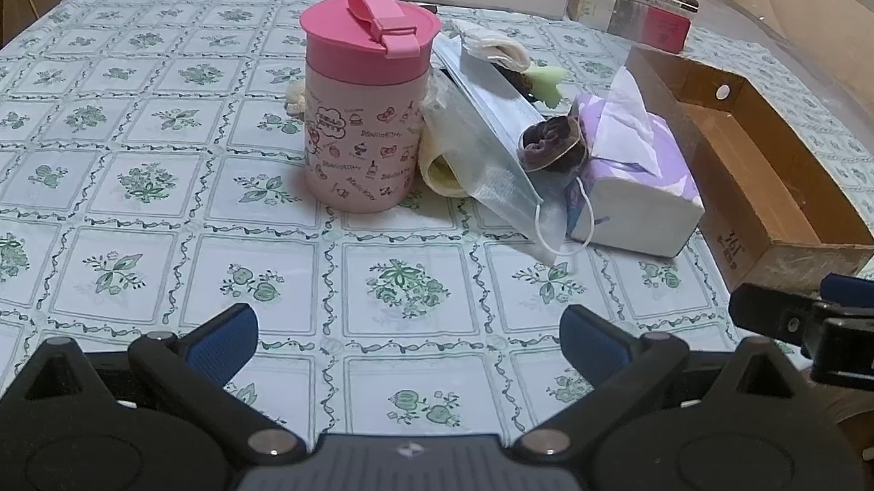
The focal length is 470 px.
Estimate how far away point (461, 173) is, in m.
0.319
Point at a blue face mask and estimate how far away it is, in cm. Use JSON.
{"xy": [497, 148], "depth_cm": 32.8}
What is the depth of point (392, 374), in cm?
25.0
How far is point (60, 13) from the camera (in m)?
0.528
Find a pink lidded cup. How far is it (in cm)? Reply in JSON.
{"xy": [365, 99], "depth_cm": 28.2}
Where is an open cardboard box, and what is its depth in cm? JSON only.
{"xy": [784, 242], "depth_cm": 28.0}
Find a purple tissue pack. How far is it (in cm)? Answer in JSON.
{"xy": [635, 186], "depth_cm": 30.1}
